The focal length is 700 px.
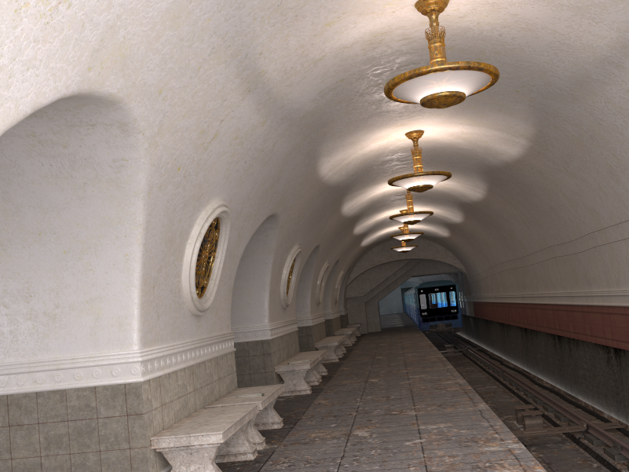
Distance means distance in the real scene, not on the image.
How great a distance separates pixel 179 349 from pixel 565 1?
467 cm

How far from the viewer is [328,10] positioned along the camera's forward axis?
5780 millimetres

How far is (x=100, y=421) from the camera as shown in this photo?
18.7 ft

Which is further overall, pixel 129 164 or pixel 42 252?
pixel 42 252

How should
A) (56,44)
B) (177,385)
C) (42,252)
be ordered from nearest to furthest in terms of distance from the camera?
(56,44) → (42,252) → (177,385)

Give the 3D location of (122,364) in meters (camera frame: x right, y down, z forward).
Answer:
(-1.57, 1.04, 5.71)

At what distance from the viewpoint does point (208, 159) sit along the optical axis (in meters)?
6.47

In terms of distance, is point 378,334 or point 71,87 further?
point 378,334

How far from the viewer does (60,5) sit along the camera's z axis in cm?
345

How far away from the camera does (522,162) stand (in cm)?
1143

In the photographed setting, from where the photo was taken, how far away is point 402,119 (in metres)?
10.1

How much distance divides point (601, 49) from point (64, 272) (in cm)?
523

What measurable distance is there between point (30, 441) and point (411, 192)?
12802 millimetres

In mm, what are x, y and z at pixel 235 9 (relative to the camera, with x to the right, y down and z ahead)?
(-542, -1565, 4895)

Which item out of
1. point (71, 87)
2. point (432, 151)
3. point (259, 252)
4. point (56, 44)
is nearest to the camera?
point (56, 44)

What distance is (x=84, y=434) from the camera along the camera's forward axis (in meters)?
5.69

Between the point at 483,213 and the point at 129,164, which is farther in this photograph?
the point at 483,213

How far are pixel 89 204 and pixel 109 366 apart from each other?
1.33 metres

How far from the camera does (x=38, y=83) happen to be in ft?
11.8

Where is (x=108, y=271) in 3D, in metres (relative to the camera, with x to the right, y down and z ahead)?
(-1.68, 0.29, 5.73)

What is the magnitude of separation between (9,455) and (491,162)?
9.30 m

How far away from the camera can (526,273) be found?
1740 centimetres

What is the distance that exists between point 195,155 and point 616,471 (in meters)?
6.81
